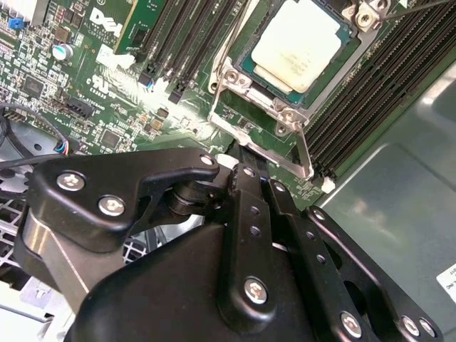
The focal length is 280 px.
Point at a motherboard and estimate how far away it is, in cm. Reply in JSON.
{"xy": [301, 80], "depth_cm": 17.6}
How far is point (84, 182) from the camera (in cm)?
7.1
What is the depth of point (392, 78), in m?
0.183
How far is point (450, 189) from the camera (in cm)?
14.3
